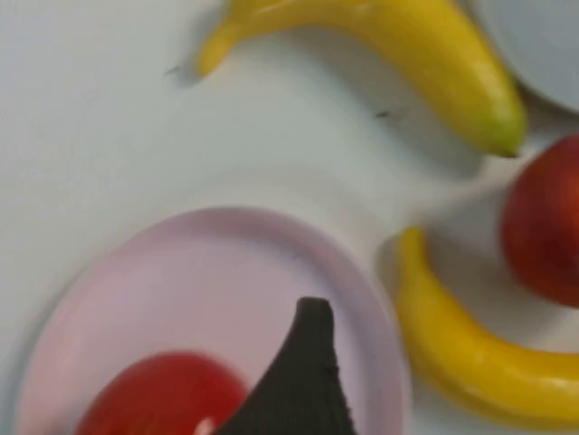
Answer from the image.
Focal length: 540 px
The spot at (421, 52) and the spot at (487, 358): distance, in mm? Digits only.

151

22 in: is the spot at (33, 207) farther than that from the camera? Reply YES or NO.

NO.

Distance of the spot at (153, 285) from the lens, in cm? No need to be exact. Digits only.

30

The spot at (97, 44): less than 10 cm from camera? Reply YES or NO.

NO.

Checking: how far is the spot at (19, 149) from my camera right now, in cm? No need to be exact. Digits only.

32

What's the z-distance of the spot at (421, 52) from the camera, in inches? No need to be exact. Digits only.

11

